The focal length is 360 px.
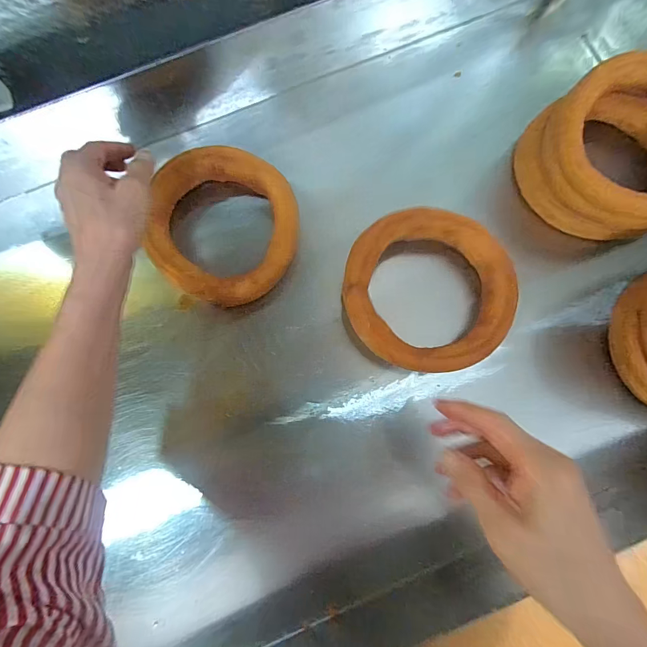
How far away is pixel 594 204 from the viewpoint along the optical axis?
0.369 metres

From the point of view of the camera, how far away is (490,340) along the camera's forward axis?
0.381 meters

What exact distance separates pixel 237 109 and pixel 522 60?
47.6 centimetres

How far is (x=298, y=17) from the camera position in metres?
0.400

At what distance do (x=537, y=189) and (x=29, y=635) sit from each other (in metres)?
0.566

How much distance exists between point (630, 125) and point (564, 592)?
20.54 inches

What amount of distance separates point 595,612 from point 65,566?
30.9 centimetres

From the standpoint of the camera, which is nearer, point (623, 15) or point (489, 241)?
point (489, 241)

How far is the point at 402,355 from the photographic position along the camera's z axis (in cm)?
38.1

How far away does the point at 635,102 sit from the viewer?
425mm

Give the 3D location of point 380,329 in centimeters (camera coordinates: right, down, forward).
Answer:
(6.1, 0.6, 38.3)

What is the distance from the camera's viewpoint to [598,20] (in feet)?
1.556

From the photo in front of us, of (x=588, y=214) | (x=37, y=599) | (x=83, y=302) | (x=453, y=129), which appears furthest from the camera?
(x=453, y=129)

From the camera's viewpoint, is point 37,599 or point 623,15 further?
point 623,15

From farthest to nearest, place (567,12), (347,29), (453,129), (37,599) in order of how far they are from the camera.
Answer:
(453,129), (567,12), (347,29), (37,599)

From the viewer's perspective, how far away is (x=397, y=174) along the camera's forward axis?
0.712 meters

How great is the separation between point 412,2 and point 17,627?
2.162 ft

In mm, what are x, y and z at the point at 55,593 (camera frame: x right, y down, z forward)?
(-157, 158, 209)

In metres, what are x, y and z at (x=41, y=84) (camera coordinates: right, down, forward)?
(-0.299, -0.253, 0.379)

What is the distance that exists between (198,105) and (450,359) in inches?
17.41

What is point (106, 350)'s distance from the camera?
271 millimetres

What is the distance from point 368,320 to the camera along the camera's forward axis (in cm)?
37.9

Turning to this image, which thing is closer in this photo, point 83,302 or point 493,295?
point 83,302
